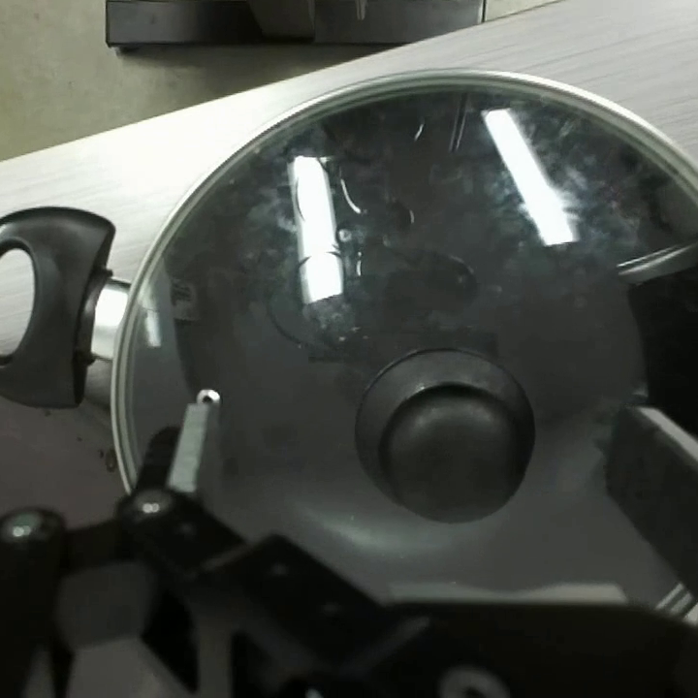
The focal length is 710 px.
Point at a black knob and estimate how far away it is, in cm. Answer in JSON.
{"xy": [443, 423], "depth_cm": 22.3}
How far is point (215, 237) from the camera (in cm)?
26.2
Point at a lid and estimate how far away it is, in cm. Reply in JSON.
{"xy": [456, 272], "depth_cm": 24.6}
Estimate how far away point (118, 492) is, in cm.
41.5
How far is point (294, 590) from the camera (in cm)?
8.9
